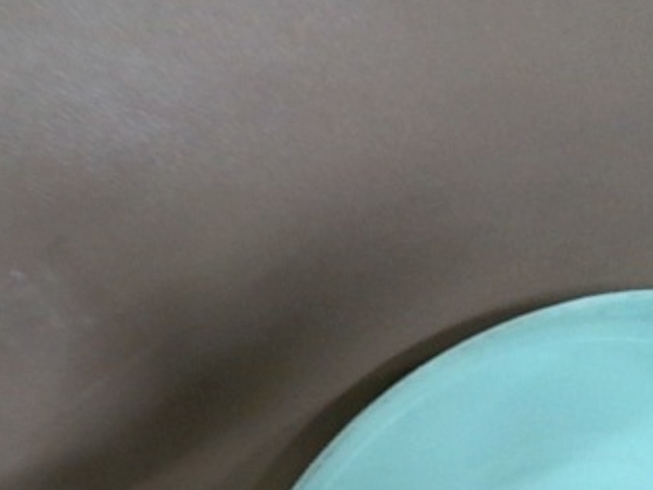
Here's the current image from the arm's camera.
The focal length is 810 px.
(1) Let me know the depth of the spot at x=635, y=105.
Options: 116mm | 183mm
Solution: 183mm
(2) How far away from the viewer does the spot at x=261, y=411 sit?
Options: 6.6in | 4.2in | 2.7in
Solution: 6.6in
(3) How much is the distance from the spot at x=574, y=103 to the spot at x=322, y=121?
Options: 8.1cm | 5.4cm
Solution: 5.4cm
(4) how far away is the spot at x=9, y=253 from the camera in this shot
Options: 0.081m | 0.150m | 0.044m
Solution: 0.150m
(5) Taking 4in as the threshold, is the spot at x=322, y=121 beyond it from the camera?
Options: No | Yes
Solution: Yes
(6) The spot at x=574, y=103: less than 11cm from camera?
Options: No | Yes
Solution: No
